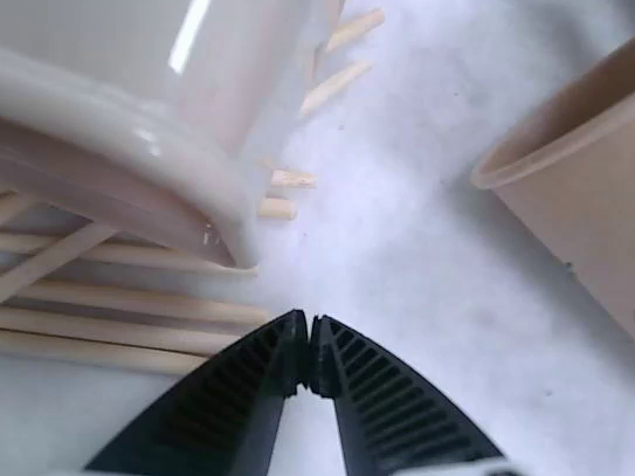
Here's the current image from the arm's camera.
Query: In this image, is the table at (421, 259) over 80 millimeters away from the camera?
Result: Yes.
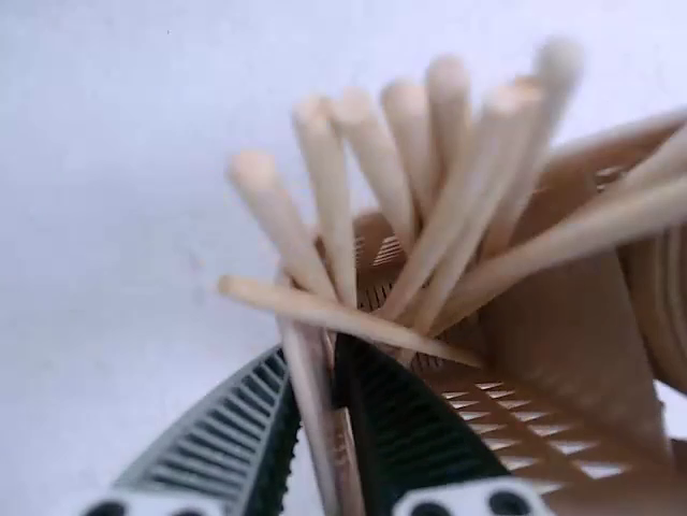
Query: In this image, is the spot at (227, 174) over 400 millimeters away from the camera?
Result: No.
